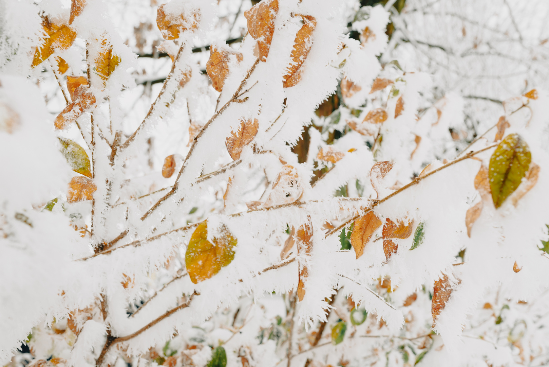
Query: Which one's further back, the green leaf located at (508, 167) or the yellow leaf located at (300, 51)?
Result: yellow leaf
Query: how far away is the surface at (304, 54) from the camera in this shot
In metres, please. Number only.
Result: 0.248
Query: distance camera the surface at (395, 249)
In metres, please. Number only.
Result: 0.275
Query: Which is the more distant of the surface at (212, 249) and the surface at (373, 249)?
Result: surface at (373, 249)
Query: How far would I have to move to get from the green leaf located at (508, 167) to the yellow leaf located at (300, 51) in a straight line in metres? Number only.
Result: 0.153
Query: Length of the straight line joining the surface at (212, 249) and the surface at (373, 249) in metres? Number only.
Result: 0.148
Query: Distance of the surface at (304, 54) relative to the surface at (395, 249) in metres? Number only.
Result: 0.169
